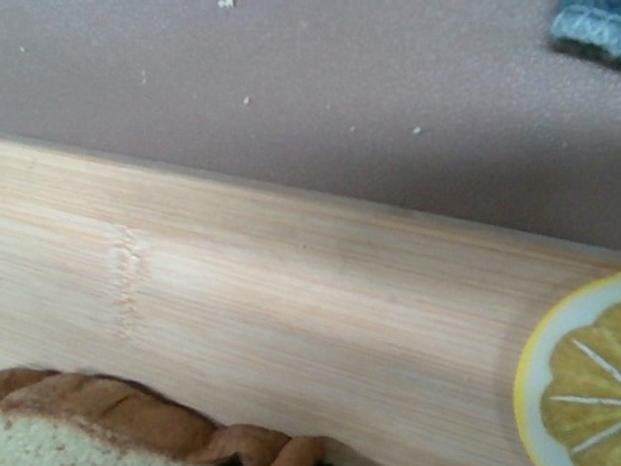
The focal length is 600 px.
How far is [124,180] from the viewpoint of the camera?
0.557ft

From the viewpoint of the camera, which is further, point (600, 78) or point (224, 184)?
point (224, 184)

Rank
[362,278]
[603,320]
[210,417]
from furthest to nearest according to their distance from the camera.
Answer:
[210,417], [362,278], [603,320]

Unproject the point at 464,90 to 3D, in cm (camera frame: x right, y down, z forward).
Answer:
(3.6, -3.3, 14.1)

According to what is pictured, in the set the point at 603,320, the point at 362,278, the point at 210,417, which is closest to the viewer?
the point at 603,320

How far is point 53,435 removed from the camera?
167mm

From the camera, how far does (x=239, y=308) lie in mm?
161

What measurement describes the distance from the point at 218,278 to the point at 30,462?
0.081 metres

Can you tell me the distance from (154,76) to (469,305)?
109mm

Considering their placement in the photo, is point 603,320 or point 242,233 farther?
point 242,233

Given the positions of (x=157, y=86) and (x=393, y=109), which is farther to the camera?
(x=157, y=86)

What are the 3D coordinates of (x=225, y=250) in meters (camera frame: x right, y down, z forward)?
(-0.022, 0.005, 0.160)

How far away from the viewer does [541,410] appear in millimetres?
128

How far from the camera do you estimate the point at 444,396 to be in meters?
0.141

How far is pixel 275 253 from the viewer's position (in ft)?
0.505

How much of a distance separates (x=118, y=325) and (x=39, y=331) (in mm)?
34

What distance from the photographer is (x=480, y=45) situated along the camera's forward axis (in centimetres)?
13.8

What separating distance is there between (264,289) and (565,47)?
0.295 ft

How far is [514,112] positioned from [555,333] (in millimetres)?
50

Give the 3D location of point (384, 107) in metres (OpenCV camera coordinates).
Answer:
(0.018, -0.030, 0.149)

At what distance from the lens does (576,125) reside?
132 mm

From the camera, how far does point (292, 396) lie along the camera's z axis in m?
0.158
